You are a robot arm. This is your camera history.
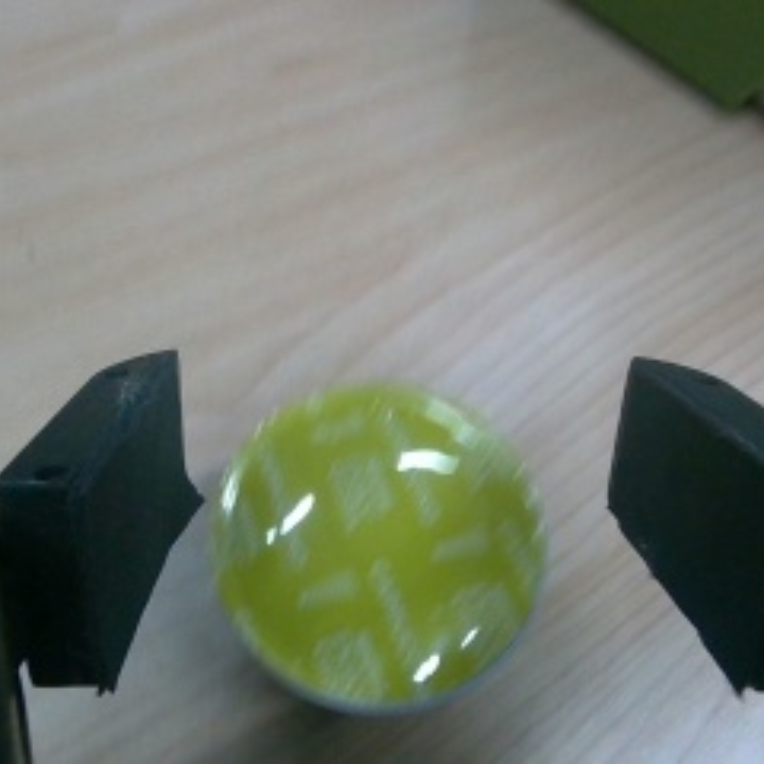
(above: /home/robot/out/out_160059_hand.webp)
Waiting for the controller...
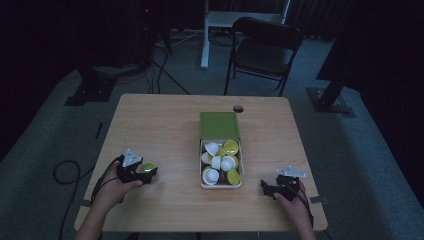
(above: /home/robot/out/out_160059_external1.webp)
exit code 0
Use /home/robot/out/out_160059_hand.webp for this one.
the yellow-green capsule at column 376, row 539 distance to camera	4.3 in
